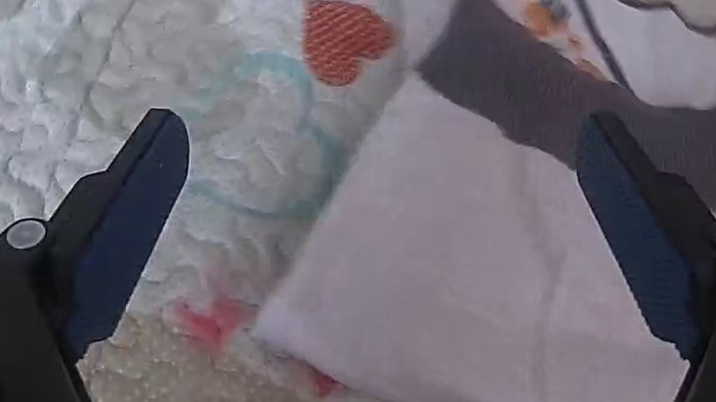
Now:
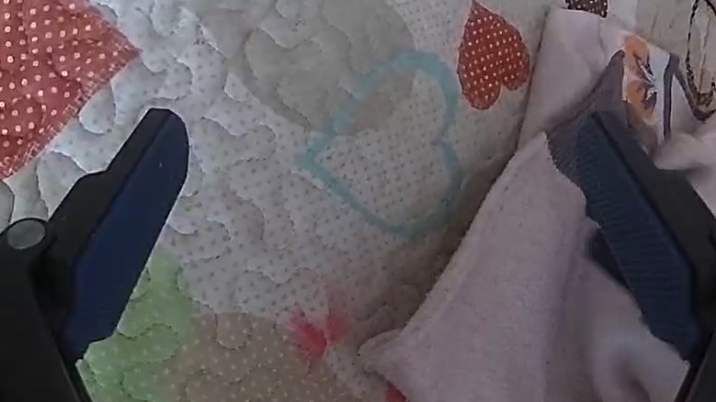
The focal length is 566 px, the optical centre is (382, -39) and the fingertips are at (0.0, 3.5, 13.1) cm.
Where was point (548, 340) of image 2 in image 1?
[501, 282]
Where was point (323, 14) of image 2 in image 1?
[152, 53]
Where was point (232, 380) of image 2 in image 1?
[134, 377]
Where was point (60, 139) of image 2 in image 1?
out of view
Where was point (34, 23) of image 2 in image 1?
out of view
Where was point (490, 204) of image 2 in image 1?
[354, 160]
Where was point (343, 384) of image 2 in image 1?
[256, 371]
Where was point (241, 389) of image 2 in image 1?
[144, 385]
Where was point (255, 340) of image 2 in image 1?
[143, 335]
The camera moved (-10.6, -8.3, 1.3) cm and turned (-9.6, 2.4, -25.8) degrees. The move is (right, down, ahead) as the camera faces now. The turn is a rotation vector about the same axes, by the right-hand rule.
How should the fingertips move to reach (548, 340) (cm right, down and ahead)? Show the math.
Same point in image 1: (501, 282)
Lens distortion: too large to triangulate
Estimated depth ≈ 23.2 cm
Right of the camera ≈ 8.5 cm
Down from the camera ≈ 19.4 cm
Offset = (right, down, depth) − fingertips = (8.5, 19.4, 23.2) − (0.0, 3.5, 13.1) = (8.5, 15.9, 10.1) cm
Between the fingers? no
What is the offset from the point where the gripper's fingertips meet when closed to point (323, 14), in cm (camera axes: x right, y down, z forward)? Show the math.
Same point in image 1: (152, 53)
Lens distortion: too large to triangulate
Estimated depth ≈ 26.5 cm
Right of the camera = (x − centre x) × depth ÷ focal length = (323 − 382) × 26.5 ÷ 566 = -2.8 cm
Down from the camera = (y − centre y) × depth ÷ focal length = (14 − (-39)) × 26.5 ÷ 566 = 2.5 cm
Offset = (right, down, depth) − fingertips = (-2.8, 2.5, 26.5) − (0.0, 3.5, 13.1) = (-2.8, -1.0, 13.4) cm
Between the fingers? no
